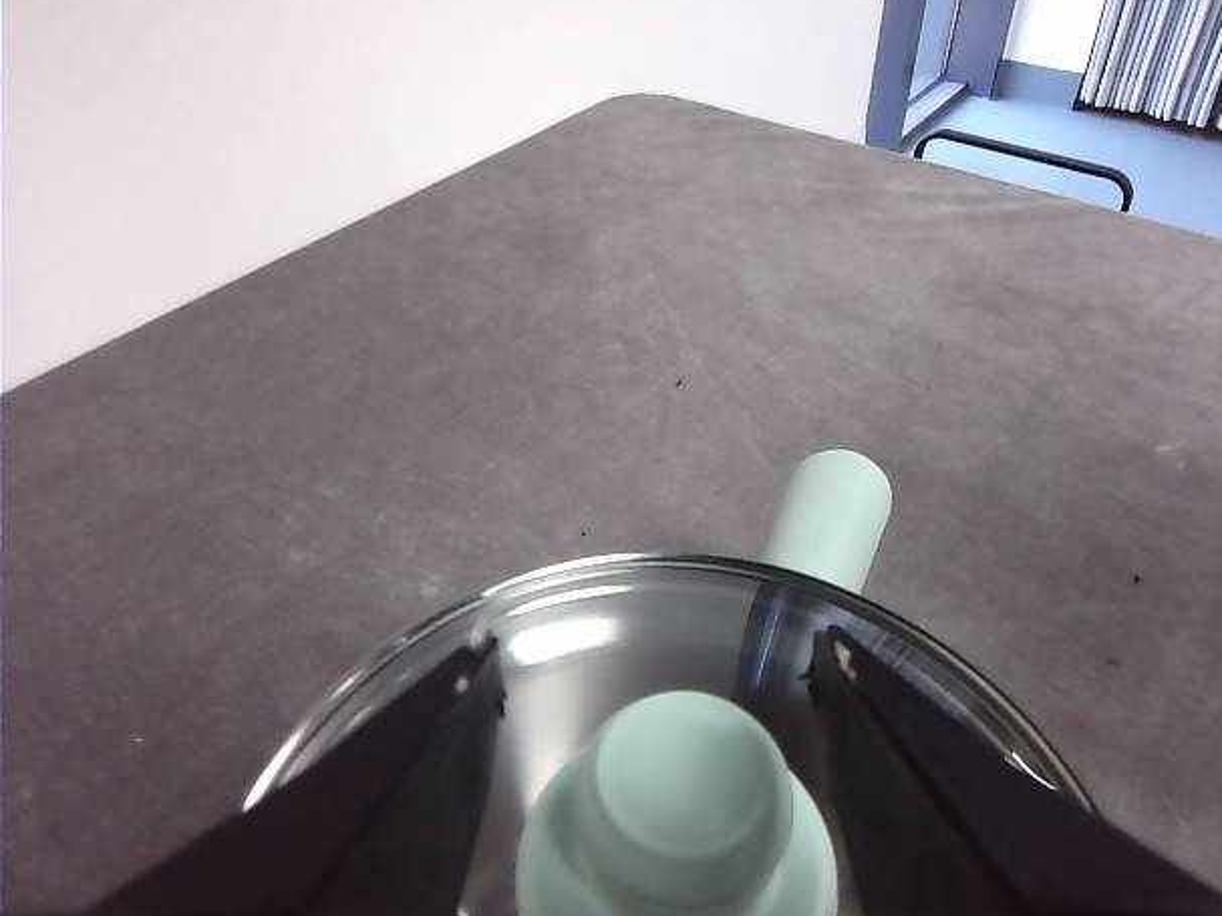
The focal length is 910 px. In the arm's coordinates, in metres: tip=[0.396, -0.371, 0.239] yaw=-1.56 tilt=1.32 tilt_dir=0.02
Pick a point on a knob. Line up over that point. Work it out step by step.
Knob: at (673, 812)
Where the gripper would land: (670, 740)
Gap right in the image ≈ 0.001 m
Gap up in the image ≈ -0.010 m
Image right, in the arm's axes = (cos(yaw), sin(yaw)) = (cos(-1.56), sin(-1.56)) = (0.011, -1.000)
Image up, in the arm's axes = (-sin(yaw), cos(yaw)) = (1.000, 0.011)
Move = gap right * image right + gap up * image up = 0.001 * (0.011, -1.000) + (-0.010) * (1.000, 0.011) = (-0.010, -0.001) m
New position = tip + move = (0.396, -0.371) + (-0.010, -0.001) = (0.386, -0.372) m
Length of the move = sqrt((-0.010)^2 + (-0.001)^2) = 0.010 m
Lined up already (within 0.02 m)? 0.010 < 0.02, so yes
